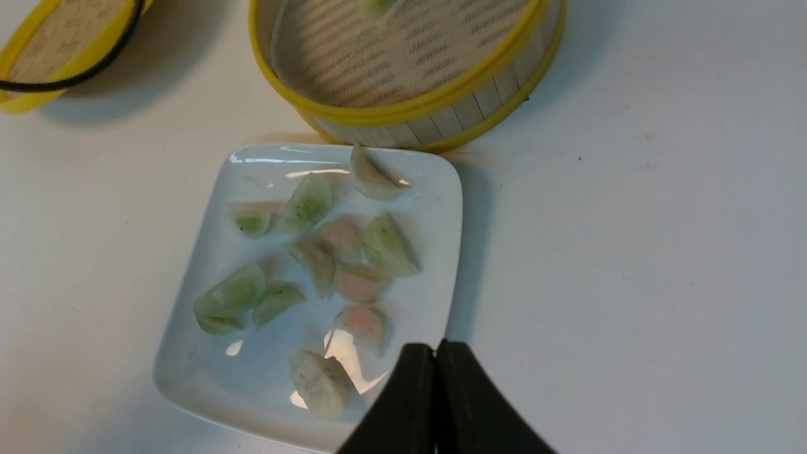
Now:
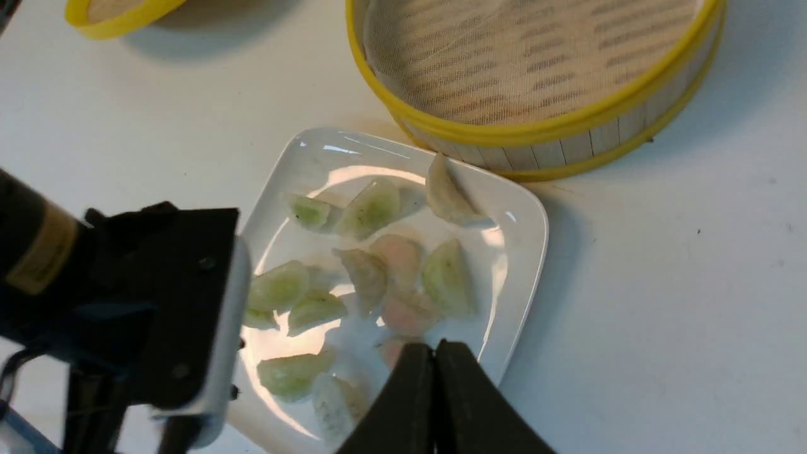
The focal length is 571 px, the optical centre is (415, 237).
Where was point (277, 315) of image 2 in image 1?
[241, 317]
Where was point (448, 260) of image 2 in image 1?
[383, 228]
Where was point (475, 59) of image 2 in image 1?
[372, 62]
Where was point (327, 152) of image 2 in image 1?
[258, 165]
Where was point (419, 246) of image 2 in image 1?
[356, 225]
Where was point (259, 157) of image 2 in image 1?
[195, 188]
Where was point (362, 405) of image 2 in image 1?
[336, 369]
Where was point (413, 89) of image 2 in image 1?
[324, 97]
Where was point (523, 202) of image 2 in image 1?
[436, 167]
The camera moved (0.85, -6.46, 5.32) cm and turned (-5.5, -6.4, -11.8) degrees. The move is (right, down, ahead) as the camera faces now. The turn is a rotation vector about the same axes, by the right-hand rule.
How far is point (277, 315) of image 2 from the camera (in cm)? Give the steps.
Match in image 1: (241, 317)
Lens distortion: small
Corrected for the turn = (241, 317) rotated by (5.5, 6.4, 11.8) degrees = (303, 231)
Parallax in y = 231 − 315 = -84 px
Pixels from centre = 231 − 237 = -6 px
Depth = (focal length × move down − pixels from centre × move ahead) / parallax = (571 × (-6.46) − (-6) × 5.32) / (-84) = (-3688.66 − (-31.92)) / (-84) = -3656.74 / (-84) = 43.5 cm
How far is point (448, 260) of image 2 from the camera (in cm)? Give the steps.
Match in image 1: (383, 228)
Lens distortion: small
Corrected for the turn = (383, 228) rotated by (5.5, 6.4, 11.8) degrees = (455, 173)
Parallax in y = 173 − 260 = -87 px
Pixels from centre = 173 − 237 = -64 px
Depth = (focal length × move down − pixels from centre × move ahead) / parallax = (571 × (-6.46) − (-64) × 5.32) / (-87) = (-3688.66 − (-340.48)) / (-87) = -3348.18 / (-87) = 38.5 cm
